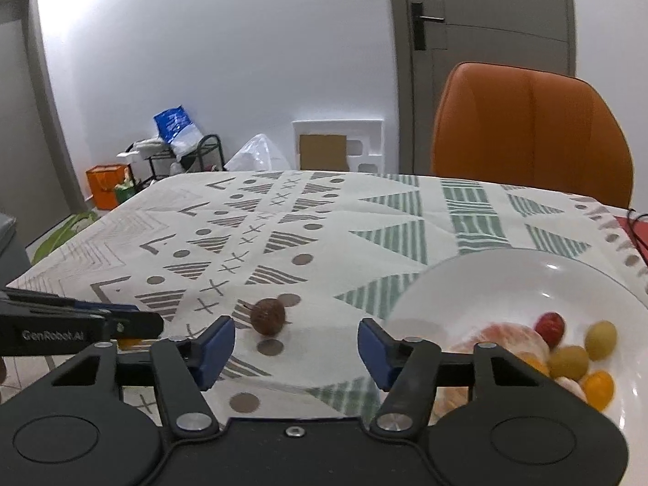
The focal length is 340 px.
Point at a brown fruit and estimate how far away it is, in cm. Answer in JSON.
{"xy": [268, 312], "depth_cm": 23.2}
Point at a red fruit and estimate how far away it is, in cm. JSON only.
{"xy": [551, 324], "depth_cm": 17.2}
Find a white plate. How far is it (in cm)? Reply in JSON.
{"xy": [472, 291], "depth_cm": 21.1}
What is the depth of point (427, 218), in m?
0.340
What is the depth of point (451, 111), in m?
0.548
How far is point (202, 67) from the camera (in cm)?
170.3
